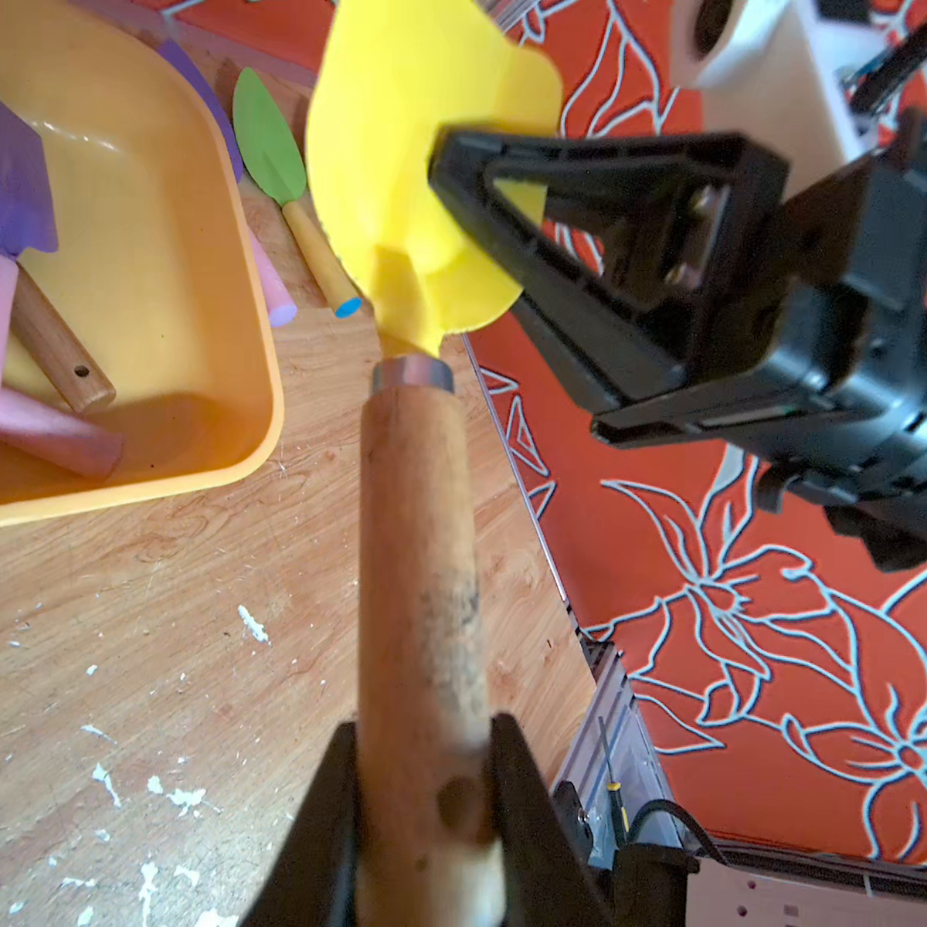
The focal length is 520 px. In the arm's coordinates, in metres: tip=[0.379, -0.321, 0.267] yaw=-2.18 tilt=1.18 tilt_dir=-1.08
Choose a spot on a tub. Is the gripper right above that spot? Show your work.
Tub: at (153, 241)
Going straight down, the gripper lands at: (32, 744)
Offset right in the picture ≈ -0.020 m, ignoring height (the point only appears right of the landing spot because of the viewpoint)
Offset up in the picture ≈ 0.276 m
Picture right, in the arm's axes = (cos(yaw), sin(yaw)) = (cos(-2.18), sin(-2.18)) = (-0.572, -0.820)
Picture up, in the arm's axes = (-sin(yaw), cos(yaw)) = (0.820, -0.572)
Move = offset right × picture right + offset up × picture up = -0.020 × (-0.572, -0.820) + 0.276 × (0.820, -0.572) = (0.238, -0.141) m
Goal = tip + move = (0.379, -0.321) + (0.238, -0.141) = (0.617, -0.462) m
Length of the move = √(0.238² + (-0.141)²) = 0.277 m
Lined up (within 0.02 m)? 0.277 ≥ 0.02, so no
